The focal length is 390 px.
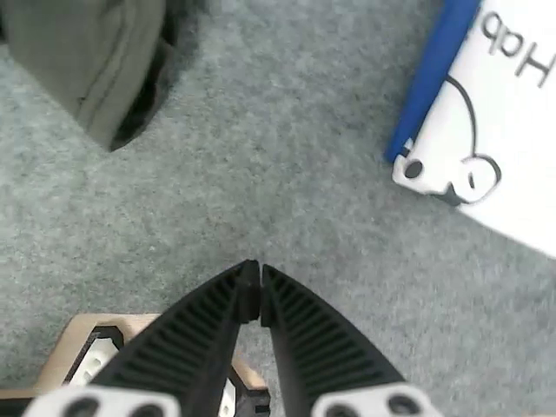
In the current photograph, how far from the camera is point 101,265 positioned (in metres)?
0.237

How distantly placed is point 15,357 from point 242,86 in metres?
0.221

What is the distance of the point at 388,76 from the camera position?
8.95 inches

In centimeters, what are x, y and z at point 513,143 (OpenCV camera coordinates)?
(12.5, -3.6, 21.5)

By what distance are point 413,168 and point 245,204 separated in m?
0.099

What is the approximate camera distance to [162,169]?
0.228 m

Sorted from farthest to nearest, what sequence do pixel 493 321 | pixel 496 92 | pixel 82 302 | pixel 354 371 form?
pixel 493 321 > pixel 82 302 > pixel 496 92 > pixel 354 371

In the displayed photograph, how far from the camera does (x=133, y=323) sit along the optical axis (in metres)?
0.250

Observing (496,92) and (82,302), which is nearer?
(496,92)

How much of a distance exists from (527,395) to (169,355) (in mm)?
312

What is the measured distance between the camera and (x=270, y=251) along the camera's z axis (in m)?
0.246

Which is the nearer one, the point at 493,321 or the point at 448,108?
the point at 448,108

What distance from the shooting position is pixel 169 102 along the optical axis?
0.220 m

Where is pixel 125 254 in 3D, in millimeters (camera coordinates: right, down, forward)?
(-97, 28, 237)

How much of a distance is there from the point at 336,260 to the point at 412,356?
0.303ft

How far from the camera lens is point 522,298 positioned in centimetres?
27.3

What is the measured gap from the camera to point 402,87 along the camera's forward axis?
23.0 cm

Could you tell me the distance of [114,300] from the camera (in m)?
0.243

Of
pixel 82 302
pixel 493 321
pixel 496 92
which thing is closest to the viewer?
pixel 496 92

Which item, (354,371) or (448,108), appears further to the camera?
(448,108)

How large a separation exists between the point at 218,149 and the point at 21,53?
4.31 inches

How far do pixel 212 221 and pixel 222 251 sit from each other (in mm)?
21

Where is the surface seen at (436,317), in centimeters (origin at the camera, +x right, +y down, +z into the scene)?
(10.3, 7.5, 27.0)
